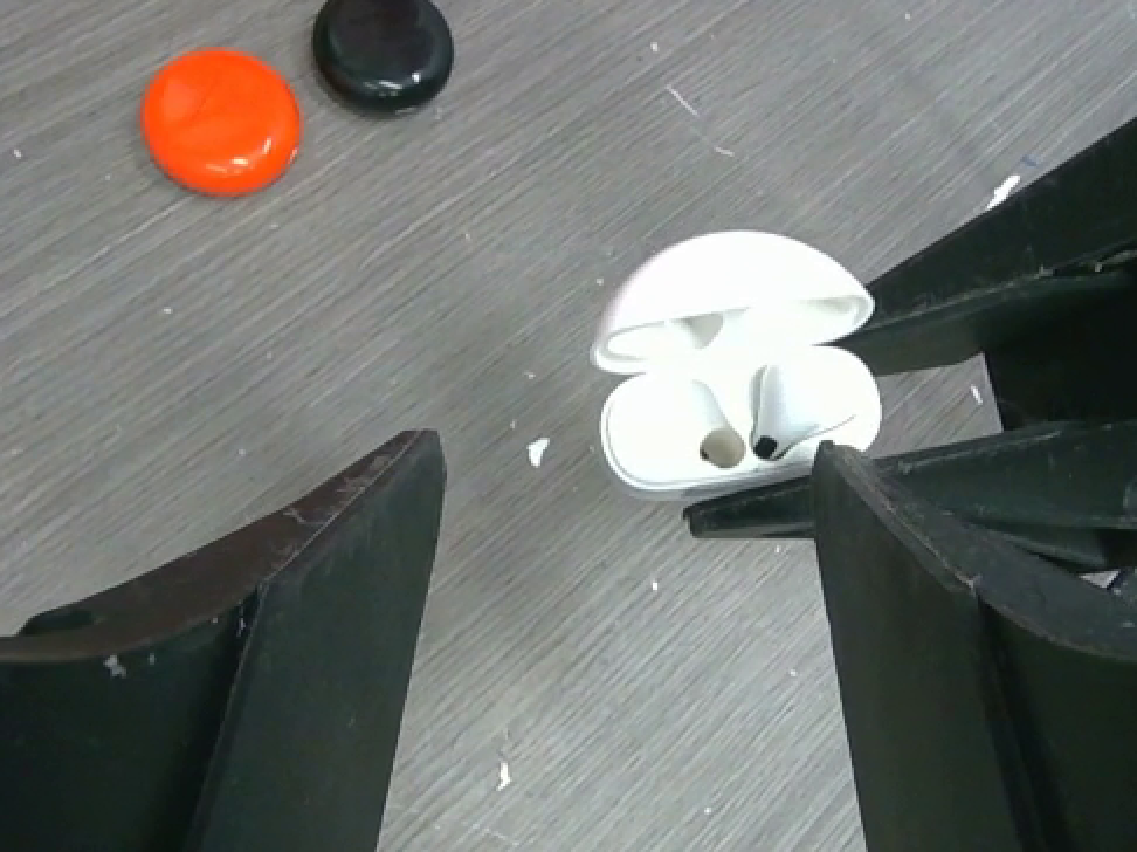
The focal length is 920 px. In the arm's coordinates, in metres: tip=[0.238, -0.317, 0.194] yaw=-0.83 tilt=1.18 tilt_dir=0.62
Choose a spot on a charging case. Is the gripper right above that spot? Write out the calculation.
Charging case: pixel (717, 328)
Spot straight below the gripper: (618, 456)
Gap right in the image ≈ 0.013 m
Gap up in the image ≈ 0.020 m
Image right, in the arm's axes = (cos(yaw), sin(yaw)) = (cos(-0.83), sin(-0.83)) = (0.675, -0.738)
Image up, in the arm's axes = (-sin(yaw), cos(yaw)) = (0.738, 0.675)
Move = gap right × image right + gap up × image up = 0.013 × (0.675, -0.738) + 0.020 × (0.738, 0.675) = (0.024, 0.004) m
Goal = tip + move = (0.238, -0.317) + (0.024, 0.004) = (0.262, -0.313) m
Distance to move = √(0.024² + 0.004²) = 0.024 m
Lined up (within 0.02 m)? 0.024 ≥ 0.02, so no
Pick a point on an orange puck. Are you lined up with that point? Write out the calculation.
Orange puck: pixel (223, 125)
Spot straight below the gripper: (618, 456)
Gap right in the image ≈ -0.095 m
Gap up in the image ≈ 0.126 m
Image right, in the arm's axes = (cos(yaw), sin(yaw)) = (cos(-0.83), sin(-0.83)) = (0.675, -0.738)
Image up, in the arm's axes = (-sin(yaw), cos(yaw)) = (0.738, 0.675)
Move = gap right × image right + gap up × image up = -0.095 × (0.675, -0.738) + 0.126 × (0.738, 0.675) = (0.029, 0.155) m
Goal = tip + move = (0.238, -0.317) + (0.029, 0.155) = (0.267, -0.162) m
Distance to move = √(0.029² + 0.155²) = 0.158 m
Lined up (within 0.02 m)? 0.158 ≥ 0.02, so no
